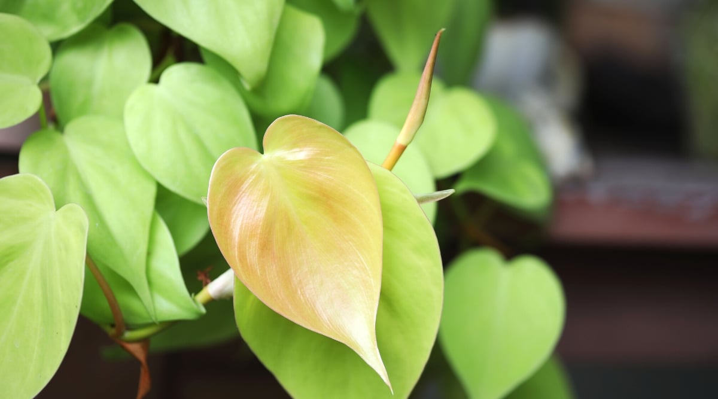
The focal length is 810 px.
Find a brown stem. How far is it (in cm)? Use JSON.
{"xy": [108, 297], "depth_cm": 32.2}
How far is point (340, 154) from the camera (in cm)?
29.8
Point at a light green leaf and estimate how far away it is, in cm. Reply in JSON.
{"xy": [100, 191], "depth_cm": 32.8}
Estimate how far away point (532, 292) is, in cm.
44.7
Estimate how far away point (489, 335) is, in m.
0.430
